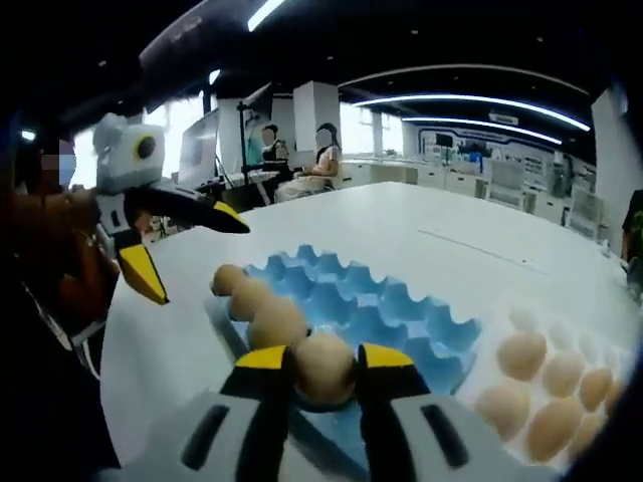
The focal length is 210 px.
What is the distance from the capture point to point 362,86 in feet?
12.89

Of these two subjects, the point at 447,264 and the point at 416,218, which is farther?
the point at 416,218

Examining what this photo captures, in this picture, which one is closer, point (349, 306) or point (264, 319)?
point (264, 319)

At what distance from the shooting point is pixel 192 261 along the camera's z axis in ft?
1.12

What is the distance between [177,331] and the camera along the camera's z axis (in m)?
0.18

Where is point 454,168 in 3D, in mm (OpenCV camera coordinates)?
(1705, -1057, 2245)

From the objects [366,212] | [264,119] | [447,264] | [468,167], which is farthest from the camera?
[468,167]

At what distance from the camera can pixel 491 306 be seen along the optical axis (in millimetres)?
190

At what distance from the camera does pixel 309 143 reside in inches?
158.55

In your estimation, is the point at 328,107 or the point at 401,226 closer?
the point at 401,226

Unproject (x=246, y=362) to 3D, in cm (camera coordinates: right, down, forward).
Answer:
(-3.6, 5.2, 8.2)

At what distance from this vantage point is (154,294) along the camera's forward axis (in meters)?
0.10

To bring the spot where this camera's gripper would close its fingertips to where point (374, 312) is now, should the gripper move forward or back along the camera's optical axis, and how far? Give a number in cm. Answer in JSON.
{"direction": "forward", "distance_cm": 3.3}

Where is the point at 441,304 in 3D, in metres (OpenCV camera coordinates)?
(0.104, 0.050, 0.162)

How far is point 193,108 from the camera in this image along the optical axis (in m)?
2.93

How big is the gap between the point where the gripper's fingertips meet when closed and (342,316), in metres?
0.04

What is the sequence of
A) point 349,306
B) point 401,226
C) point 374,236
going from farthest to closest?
point 401,226 → point 374,236 → point 349,306

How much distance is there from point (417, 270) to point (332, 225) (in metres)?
0.24

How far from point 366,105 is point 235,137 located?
3742mm

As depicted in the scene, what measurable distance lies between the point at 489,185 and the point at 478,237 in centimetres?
215.5

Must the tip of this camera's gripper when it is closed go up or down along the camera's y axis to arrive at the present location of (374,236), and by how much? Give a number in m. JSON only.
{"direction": "up", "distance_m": 0.079}

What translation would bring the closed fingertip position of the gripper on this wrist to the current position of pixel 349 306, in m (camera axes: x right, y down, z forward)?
(0.010, -0.005, 0.049)

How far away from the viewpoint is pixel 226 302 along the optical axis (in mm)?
180

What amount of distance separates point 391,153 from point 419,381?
633.3 cm

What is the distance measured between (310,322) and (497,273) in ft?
0.96

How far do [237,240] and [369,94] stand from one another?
5838 mm

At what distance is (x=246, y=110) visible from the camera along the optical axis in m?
1.57
